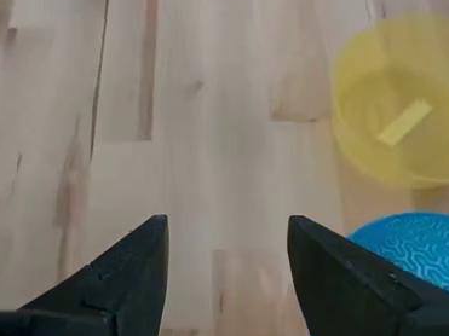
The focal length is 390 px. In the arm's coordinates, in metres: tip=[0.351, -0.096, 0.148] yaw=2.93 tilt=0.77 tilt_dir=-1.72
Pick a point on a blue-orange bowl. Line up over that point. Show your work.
Blue-orange bowl: at (443, 268)
Where the gripper would land: (224, 292)
Gap right in the picture ≈ 0.108 m
Gap up in the picture ≈ 0.004 m
Picture right, in the arm's axes = (cos(yaw), sin(yaw)) = (cos(2.93), sin(2.93)) = (-0.978, 0.210)
Picture up, in the arm's axes = (-sin(yaw), cos(yaw)) = (-0.210, -0.978)
Move = gap right * picture right + gap up * picture up = 0.108 * (-0.978, 0.210) + 0.004 * (-0.210, -0.978) = (-0.106, 0.019) m
Target = tip + move = (0.351, -0.096) + (-0.106, 0.019) = (0.245, -0.077) m
Distance to move = sqrt((-0.106)^2 + 0.019^2) = 0.108 m
Already lined up (within 0.02 m)? 0.108 >= 0.02, so no
